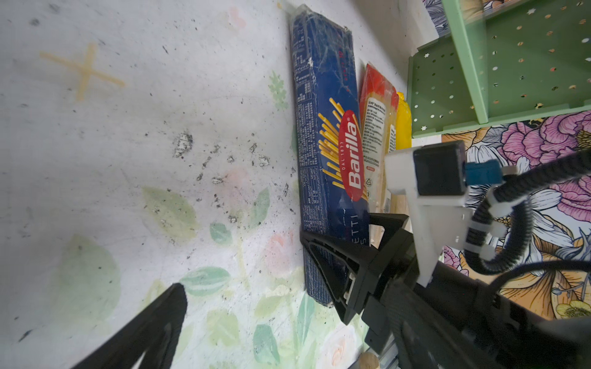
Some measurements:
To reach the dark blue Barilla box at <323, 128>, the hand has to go right.
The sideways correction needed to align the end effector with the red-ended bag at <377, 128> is 0.13 m to the right.
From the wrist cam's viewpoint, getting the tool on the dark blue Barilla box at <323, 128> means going up.
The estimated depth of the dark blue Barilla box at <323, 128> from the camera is 0.20 m.
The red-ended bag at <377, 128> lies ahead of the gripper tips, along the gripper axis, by 0.23 m.
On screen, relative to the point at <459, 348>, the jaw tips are higher.
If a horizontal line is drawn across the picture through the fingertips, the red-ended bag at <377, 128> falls above it.
